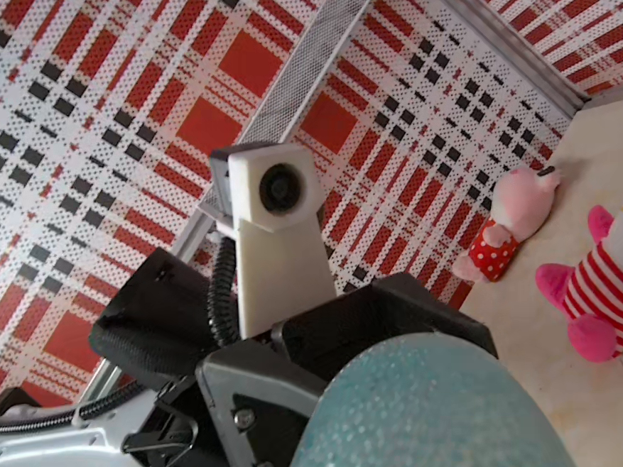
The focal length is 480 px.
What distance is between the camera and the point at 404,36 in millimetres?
812

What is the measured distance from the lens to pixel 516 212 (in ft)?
2.116

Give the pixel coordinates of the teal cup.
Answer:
[411,424]

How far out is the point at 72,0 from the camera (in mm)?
784

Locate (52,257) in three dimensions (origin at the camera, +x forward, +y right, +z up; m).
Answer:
(0.812, -0.357, -0.038)

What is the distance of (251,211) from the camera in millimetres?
219

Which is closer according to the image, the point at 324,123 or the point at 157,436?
the point at 157,436

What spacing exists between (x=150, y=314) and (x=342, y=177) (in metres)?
0.574

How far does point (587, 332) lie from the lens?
0.372 m

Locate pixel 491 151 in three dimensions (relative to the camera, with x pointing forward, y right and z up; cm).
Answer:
(83.4, 33.3, 14.2)

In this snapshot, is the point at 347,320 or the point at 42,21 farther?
the point at 42,21

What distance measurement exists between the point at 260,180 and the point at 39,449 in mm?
318

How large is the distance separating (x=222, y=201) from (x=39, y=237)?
651 mm

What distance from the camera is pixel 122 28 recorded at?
31.08 inches

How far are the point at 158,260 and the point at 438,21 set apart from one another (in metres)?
0.696

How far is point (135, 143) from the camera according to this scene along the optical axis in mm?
804

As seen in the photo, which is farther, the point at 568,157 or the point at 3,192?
the point at 3,192

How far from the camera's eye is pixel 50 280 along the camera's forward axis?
2.673ft
